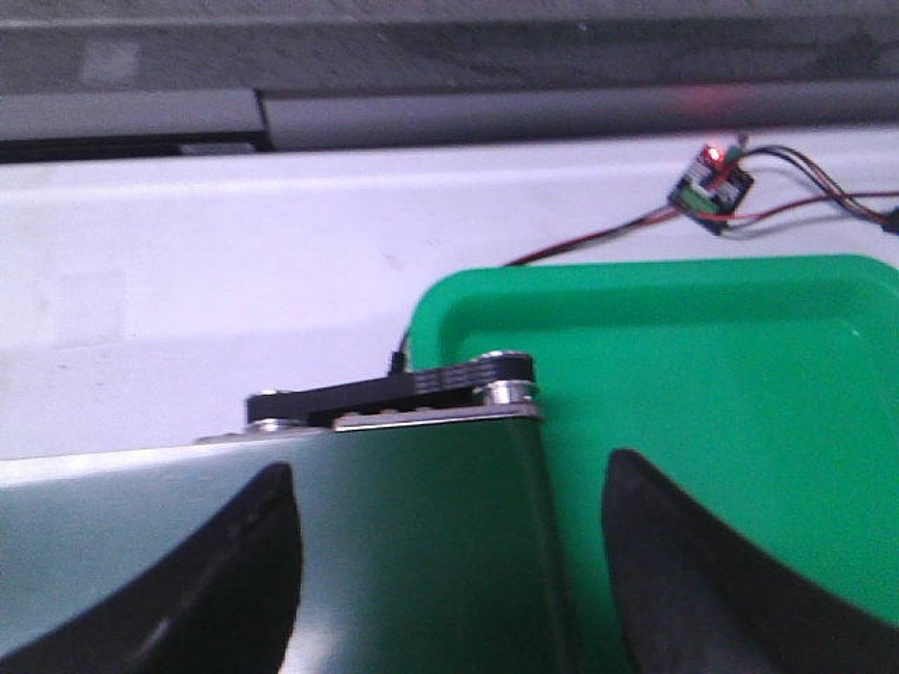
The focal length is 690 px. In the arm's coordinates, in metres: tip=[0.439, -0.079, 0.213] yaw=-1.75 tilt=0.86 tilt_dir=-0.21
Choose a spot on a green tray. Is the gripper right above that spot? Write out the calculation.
Green tray: at (732, 421)
Going straight down, the gripper lands at: (443, 603)
Offset right in the picture ≈ 0.146 m
Offset up in the picture ≈ 0.090 m
Picture right, in the arm's axes = (cos(yaw), sin(yaw)) = (cos(-1.75), sin(-1.75)) = (-0.178, -0.984)
Picture up, in the arm's axes = (-sin(yaw), cos(yaw)) = (0.984, -0.178)
Move = offset right × picture right + offset up × picture up = 0.146 × (-0.178, -0.984) + 0.090 × (0.984, -0.178) = (0.063, -0.160) m
Target = tip + move = (0.439, -0.079) + (0.063, -0.160) = (0.502, -0.239) m
Length of the move = √(0.063² + (-0.160)²) = 0.172 m
Lined up (within 0.02 m)? 0.172 ≥ 0.02, so no
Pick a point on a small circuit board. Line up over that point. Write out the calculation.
Small circuit board: at (714, 181)
Going straight down, the gripper lands at: (443, 603)
Offset right in the picture ≈ 0.161 m
Offset up in the picture ≈ 0.229 m
Picture right, in the arm's axes = (cos(yaw), sin(yaw)) = (cos(-1.75), sin(-1.75)) = (-0.178, -0.984)
Picture up, in the arm's axes = (-sin(yaw), cos(yaw)) = (0.984, -0.178)
Move = offset right × picture right + offset up × picture up = 0.161 × (-0.178, -0.984) + 0.229 × (0.984, -0.178) = (0.197, -0.199) m
Target = tip + move = (0.439, -0.079) + (0.197, -0.199) = (0.636, -0.278) m
Length of the move = √(0.197² + (-0.199)²) = 0.280 m
Lined up already (within 0.02 m)? 0.280 ≥ 0.02, so no
